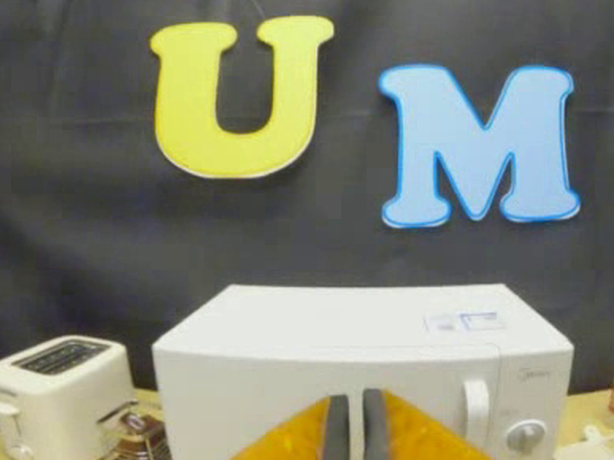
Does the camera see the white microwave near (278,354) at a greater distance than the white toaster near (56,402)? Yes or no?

No

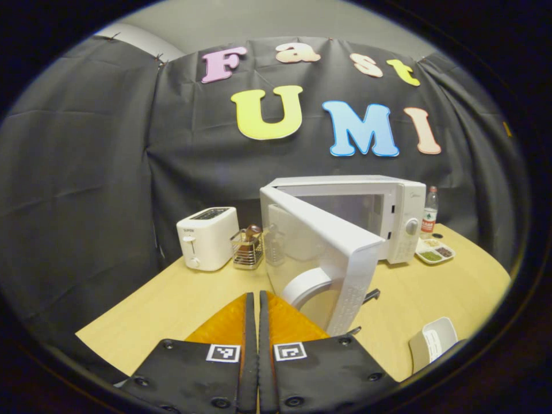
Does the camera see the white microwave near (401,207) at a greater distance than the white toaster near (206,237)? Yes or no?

No

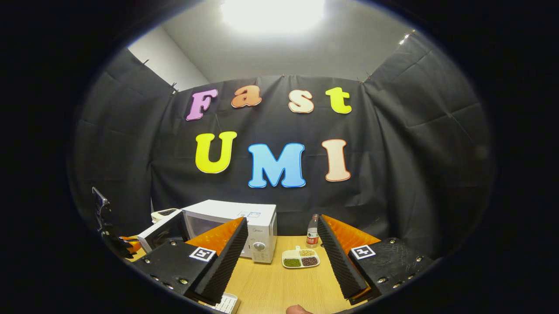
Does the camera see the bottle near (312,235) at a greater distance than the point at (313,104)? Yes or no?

No

